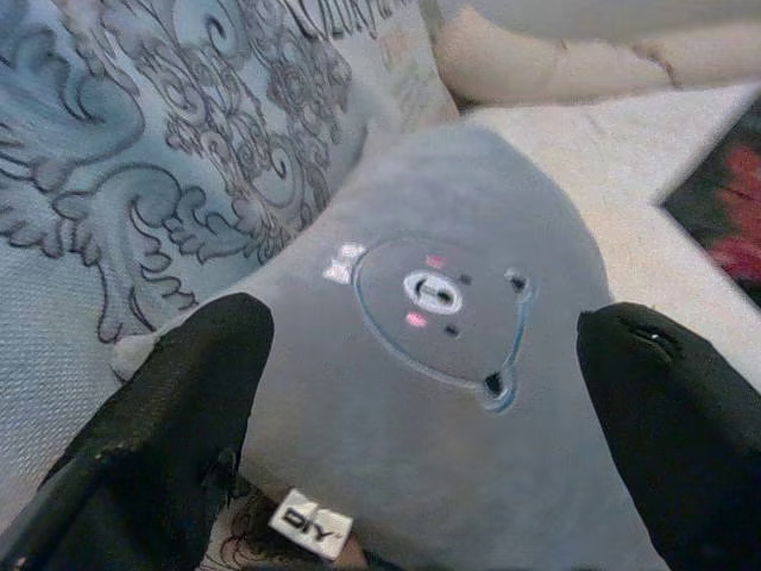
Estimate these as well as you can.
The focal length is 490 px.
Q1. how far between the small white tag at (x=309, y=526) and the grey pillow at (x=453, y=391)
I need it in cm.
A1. 7.4 centimeters.

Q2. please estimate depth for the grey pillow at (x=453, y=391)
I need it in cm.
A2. 19.7 centimeters.

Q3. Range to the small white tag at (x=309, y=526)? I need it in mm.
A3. 181 millimeters.

